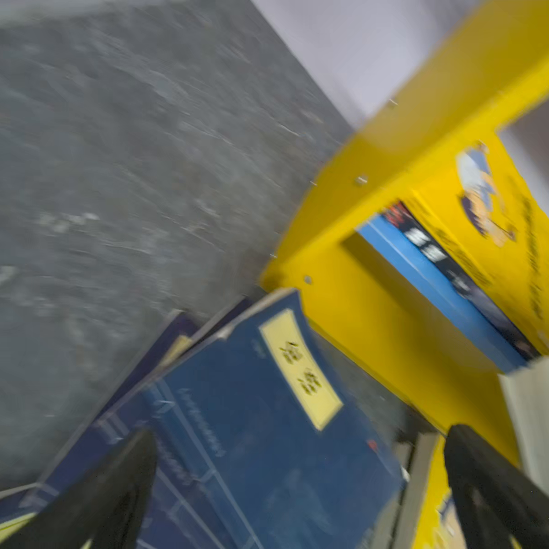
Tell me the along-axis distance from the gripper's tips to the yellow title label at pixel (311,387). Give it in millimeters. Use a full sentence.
The yellow title label at pixel (311,387) lies ahead of the gripper tips, along the gripper axis, by 127 millimeters.
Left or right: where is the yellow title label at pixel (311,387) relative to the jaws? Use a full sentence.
Compared with the jaws, the yellow title label at pixel (311,387) is off to the right.
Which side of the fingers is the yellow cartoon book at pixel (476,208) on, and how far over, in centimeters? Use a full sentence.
The side offset from the fingertips to the yellow cartoon book at pixel (476,208) works out to 14.2 centimeters to the right.
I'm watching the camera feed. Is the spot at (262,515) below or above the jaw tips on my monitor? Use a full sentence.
The spot at (262,515) appears below the jaw tips in the photo.
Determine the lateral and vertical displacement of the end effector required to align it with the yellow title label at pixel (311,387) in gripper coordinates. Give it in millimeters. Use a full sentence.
To line the gripper up with the yellow title label at pixel (311,387) in its own frame, it should move 17 millimeters to the right and 108 millimeters down.
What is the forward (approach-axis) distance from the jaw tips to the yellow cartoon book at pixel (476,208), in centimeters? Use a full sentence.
Looking down the gripper's axis, the fingertips are behind the yellow cartoon book at pixel (476,208) by 16.7 centimeters.
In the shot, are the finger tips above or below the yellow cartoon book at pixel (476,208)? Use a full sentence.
The finger tips appear below the yellow cartoon book at pixel (476,208) in the shot.
